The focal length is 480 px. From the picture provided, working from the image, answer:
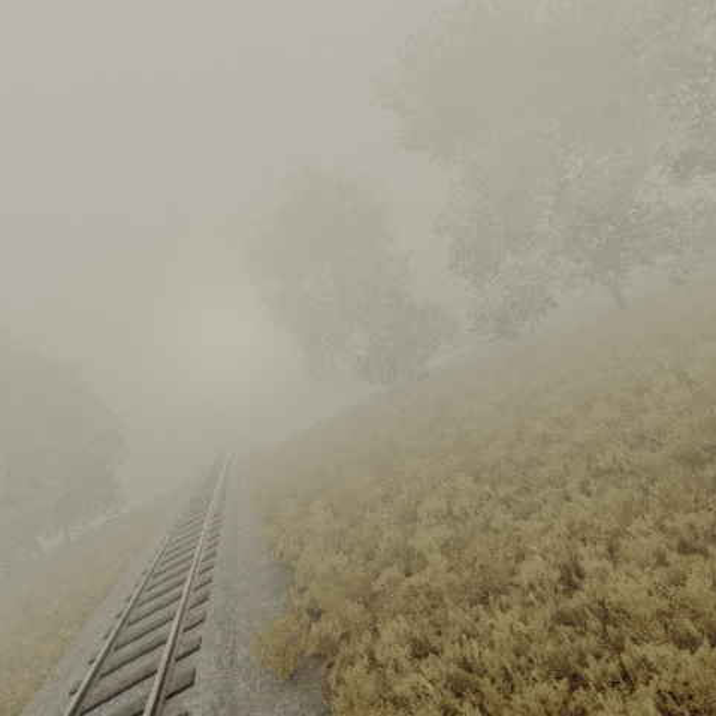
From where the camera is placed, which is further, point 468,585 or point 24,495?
point 24,495

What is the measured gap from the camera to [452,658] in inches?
242

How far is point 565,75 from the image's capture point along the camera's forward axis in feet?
69.2

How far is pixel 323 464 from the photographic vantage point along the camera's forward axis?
783 inches

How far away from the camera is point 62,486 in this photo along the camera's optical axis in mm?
30937

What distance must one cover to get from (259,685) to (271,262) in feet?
101

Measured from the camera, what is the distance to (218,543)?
14525 mm

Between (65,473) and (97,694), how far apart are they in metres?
28.7

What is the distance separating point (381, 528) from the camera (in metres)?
10.9

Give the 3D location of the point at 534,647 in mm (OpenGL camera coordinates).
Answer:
(1863, -3086, -5591)

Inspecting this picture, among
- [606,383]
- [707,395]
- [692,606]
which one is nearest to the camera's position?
[692,606]

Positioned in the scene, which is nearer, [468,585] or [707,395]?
[468,585]

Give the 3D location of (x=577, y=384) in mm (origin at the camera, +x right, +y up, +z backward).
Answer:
(6425, -708, -14842)

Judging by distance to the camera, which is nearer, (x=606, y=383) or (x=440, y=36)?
(x=606, y=383)

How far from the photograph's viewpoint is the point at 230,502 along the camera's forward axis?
20.5 m

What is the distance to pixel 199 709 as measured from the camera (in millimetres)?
6482

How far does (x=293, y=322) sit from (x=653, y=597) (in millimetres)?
27974

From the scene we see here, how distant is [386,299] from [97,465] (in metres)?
23.0

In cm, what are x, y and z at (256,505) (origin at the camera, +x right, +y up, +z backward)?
(-381, -535, -1780)

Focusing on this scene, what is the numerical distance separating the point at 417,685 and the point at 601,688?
1848 mm

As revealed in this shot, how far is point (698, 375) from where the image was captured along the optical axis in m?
11.6

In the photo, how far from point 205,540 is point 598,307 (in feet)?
92.8

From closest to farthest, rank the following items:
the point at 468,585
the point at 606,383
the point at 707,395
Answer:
the point at 468,585
the point at 707,395
the point at 606,383
